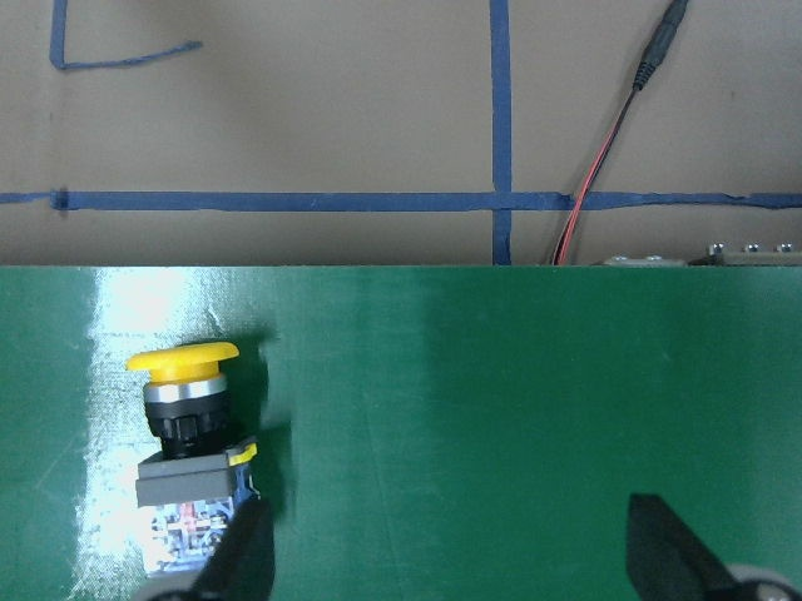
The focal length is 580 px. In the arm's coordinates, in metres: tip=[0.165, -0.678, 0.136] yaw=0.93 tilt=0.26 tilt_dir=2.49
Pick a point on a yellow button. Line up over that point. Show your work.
Yellow button: pixel (193, 362)
Where the gripper would land: (435, 476)
Error right in the picture ~ -0.090 m
Error up in the picture ~ 0.045 m
Picture right, in the arm's axes = (cos(yaw), sin(yaw)) = (cos(0.93), sin(0.93)) = (0.598, 0.802)
Picture up, in the arm's axes = (-sin(yaw), cos(yaw)) = (-0.802, 0.598)
Move = error right * picture right + error up * picture up = -0.090 * (0.598, 0.802) + 0.045 * (-0.802, 0.598) = (-0.090, -0.045) m
New position = tip + move = (0.165, -0.678) + (-0.090, -0.045) = (0.075, -0.723) m
Length of the move = sqrt((-0.090)**2 + (-0.045)**2) = 0.101 m
Lined up already (within 0.02 m)? 0.101 >= 0.02, so no
